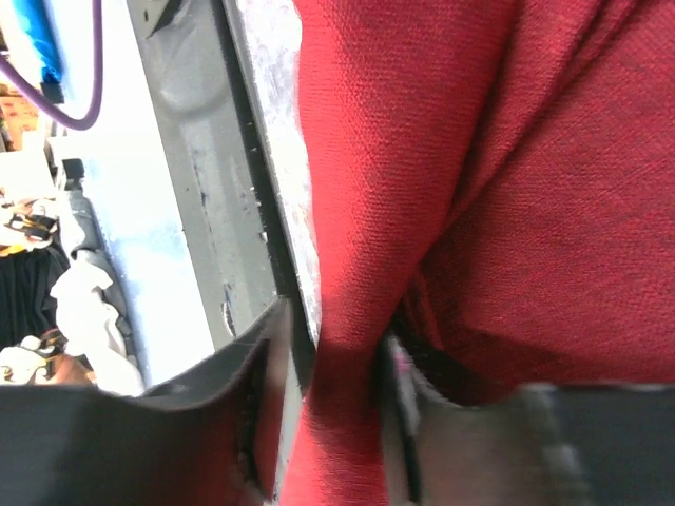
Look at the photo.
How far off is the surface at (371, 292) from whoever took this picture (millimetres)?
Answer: 104 mm.
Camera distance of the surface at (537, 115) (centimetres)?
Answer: 9.0 cm.
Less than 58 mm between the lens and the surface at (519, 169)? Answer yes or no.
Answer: No.
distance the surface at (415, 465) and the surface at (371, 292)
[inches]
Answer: 1.6 in.
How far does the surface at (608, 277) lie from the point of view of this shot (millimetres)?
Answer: 89 mm.
